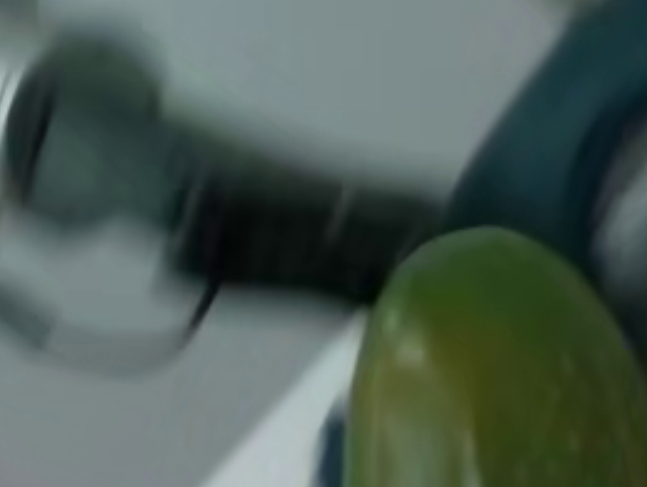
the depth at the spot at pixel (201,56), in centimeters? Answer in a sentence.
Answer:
In this image, the depth of the spot at pixel (201,56) is roughly 140.8 cm.
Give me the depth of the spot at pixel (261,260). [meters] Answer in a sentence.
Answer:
The spot at pixel (261,260) appears at a camera distance of 0.372 m.
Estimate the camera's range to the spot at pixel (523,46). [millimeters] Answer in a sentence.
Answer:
Relative to the camera, the spot at pixel (523,46) sits at a depth of 1444 mm.
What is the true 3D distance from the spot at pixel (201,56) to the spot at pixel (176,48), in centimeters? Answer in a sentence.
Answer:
The vector from the spot at pixel (201,56) to the spot at pixel (176,48) has a length of 2.6 cm.
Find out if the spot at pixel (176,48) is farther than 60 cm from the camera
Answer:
yes
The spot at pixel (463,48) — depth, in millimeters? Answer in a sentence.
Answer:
The camera sees the spot at pixel (463,48) at a depth of 1439 mm.
